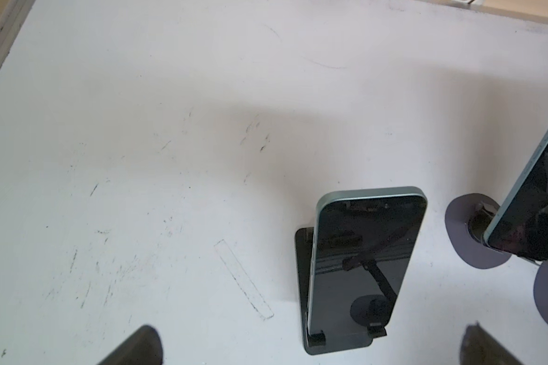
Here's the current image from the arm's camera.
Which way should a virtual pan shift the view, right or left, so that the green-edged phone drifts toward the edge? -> left
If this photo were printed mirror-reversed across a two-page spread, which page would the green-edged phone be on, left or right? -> left
